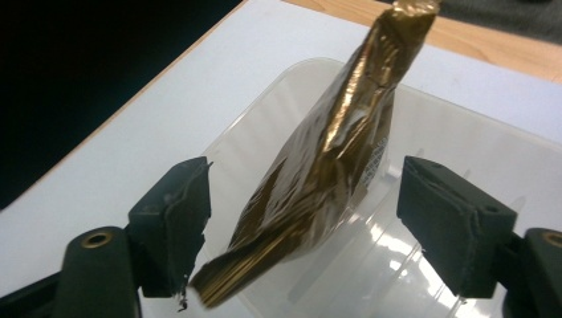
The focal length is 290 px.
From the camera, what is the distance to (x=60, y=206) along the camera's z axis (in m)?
0.319

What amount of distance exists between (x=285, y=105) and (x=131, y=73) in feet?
0.987

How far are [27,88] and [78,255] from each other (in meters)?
0.387

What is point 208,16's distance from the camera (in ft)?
1.409

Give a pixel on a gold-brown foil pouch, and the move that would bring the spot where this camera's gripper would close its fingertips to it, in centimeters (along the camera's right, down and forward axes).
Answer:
(325,172), offset (0.3, -0.3, -3.5)

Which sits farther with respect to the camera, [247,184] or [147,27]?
[147,27]

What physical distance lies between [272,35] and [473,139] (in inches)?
11.16

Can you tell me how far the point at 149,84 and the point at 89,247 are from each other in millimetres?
370

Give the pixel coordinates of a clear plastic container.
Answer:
(464, 126)

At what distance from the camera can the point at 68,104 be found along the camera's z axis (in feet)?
1.211

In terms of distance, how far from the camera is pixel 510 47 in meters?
0.271

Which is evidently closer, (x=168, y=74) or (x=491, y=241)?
(x=491, y=241)

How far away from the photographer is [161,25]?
1.285ft

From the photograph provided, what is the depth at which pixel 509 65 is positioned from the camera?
260mm

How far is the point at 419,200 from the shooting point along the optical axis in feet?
0.281

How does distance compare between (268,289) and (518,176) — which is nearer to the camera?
(518,176)

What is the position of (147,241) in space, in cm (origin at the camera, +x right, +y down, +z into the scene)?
(-3.0, 1.9, 6.6)

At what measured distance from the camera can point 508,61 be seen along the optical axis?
263mm

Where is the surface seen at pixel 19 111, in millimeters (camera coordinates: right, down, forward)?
(-310, -55, 340)
